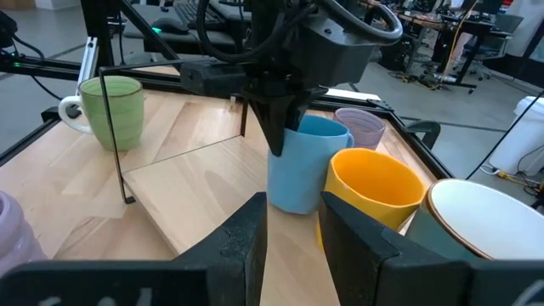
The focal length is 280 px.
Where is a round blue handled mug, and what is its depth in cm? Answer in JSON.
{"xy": [302, 166], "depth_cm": 29.2}
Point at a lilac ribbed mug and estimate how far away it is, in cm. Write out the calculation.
Position in the image: (361, 127)
Opposite edges: (334, 117), (381, 139)
Span in the image = sqrt((381 - 334)^2 + (139 - 117)^2) = 52 px
Actual span ≈ 8.3 cm
Distance = focal length * actual span / span in the image = 280 * 8.3 / 52 = 44.7 cm
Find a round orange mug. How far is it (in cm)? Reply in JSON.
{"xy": [374, 191], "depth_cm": 29.6}
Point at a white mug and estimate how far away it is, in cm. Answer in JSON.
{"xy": [480, 222], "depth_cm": 19.4}
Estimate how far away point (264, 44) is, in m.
0.225
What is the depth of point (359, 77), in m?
0.230
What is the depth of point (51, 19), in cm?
385.7
